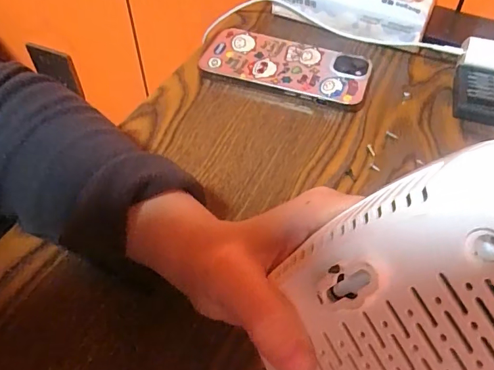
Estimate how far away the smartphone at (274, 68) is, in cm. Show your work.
Edge pixels: (205, 48), (367, 85)
Actual size across the line of sight ~ 15.1 cm
Apparent size = sqrt((367 - 205)**2 + (85 - 48)**2) = 166 px
Focal length ~ 440 px
Depth = focal length * actual size / apparent size = 440 * 15.1 / 166 = 40.0 cm
